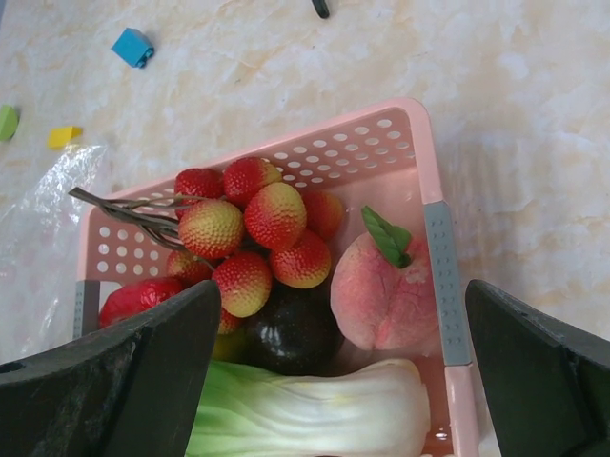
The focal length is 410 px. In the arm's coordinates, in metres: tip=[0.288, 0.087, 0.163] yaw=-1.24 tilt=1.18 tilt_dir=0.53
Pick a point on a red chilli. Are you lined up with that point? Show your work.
Red chilli: at (140, 300)
Spot straight below the gripper: (415, 306)
Offset right in the image ≈ -0.176 m
Offset up in the image ≈ 0.008 m
Image right, in the arm's axes = (cos(yaw), sin(yaw)) = (cos(-1.24), sin(-1.24)) = (0.325, -0.946)
Image up, in the arm's axes = (-sin(yaw), cos(yaw)) = (0.946, 0.325)
Move = offset right × image right + offset up × image up = -0.176 × (0.325, -0.946) + 0.008 × (0.946, 0.325) = (-0.050, 0.169) m
New position = tip + move = (0.288, 0.087) + (-0.050, 0.169) = (0.238, 0.256) m
Distance to move = √((-0.050)² + 0.169²) = 0.176 m
Lined up (within 0.02 m)? 0.176 ≥ 0.02, so no
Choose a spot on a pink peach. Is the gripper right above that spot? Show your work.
Pink peach: at (384, 291)
Spot straight below the gripper: (415, 306)
Offset right in the image ≈ -0.014 m
Offset up in the image ≈ 0.007 m
Image right, in the arm's axes = (cos(yaw), sin(yaw)) = (cos(-1.24), sin(-1.24)) = (0.325, -0.946)
Image up, in the arm's axes = (-sin(yaw), cos(yaw)) = (0.946, 0.325)
Move = offset right × image right + offset up × image up = -0.014 × (0.325, -0.946) + 0.007 × (0.946, 0.325) = (0.002, 0.016) m
New position = tip + move = (0.288, 0.087) + (0.002, 0.016) = (0.290, 0.103) m
Distance to move = √(0.002² + 0.016²) = 0.016 m
Lined up (within 0.02 m)? 0.016 < 0.02, so yes
